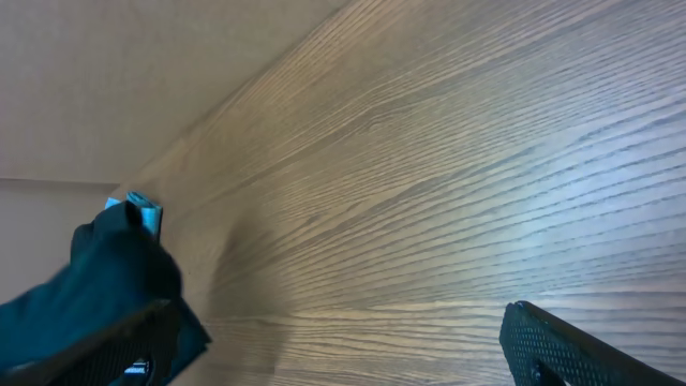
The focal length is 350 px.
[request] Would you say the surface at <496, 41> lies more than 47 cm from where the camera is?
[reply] Nope.
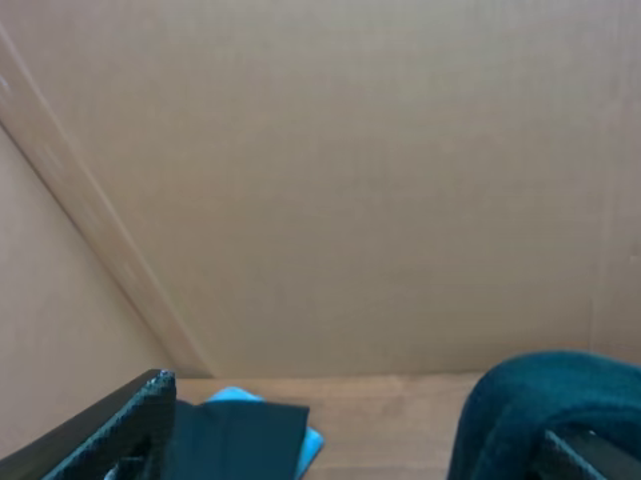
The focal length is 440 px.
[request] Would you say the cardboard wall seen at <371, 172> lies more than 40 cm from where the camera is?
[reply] Yep.
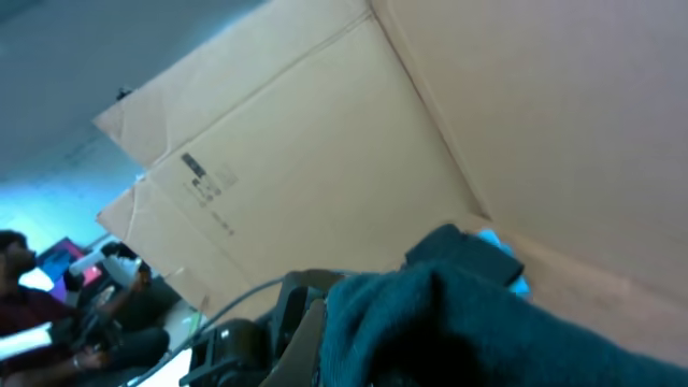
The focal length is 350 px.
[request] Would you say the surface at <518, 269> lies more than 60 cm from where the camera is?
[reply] Yep.
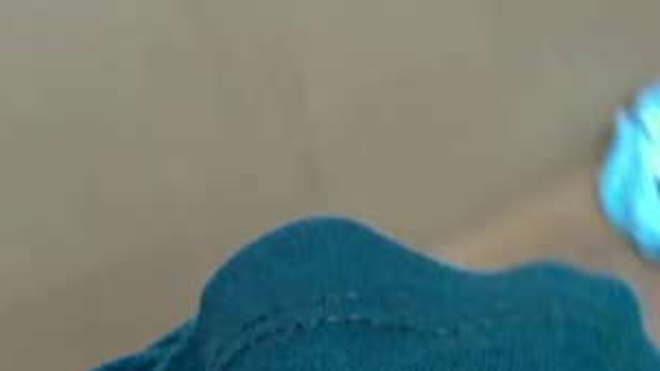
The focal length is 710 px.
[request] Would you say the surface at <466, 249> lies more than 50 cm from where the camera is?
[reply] Yep.
